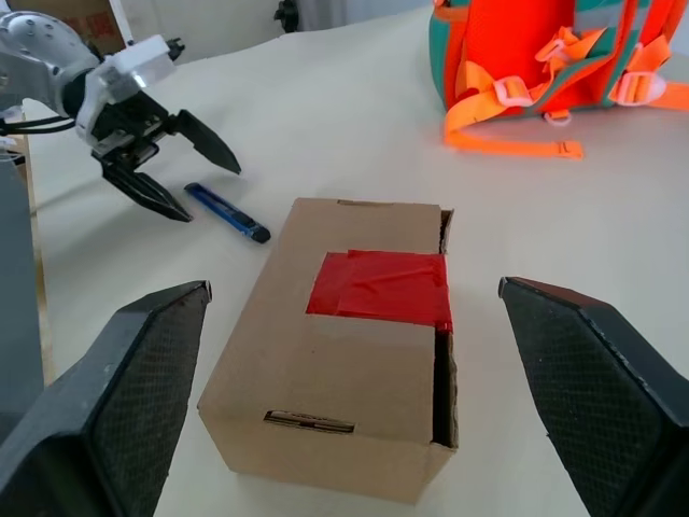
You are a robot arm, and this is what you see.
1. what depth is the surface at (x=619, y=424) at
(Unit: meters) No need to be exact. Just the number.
0.06
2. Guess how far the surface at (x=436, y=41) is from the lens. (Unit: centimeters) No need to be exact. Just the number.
42
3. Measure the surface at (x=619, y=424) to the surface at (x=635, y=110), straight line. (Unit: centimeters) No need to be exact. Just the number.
50
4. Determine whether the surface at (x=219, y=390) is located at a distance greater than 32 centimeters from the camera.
no
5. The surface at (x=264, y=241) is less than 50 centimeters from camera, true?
yes
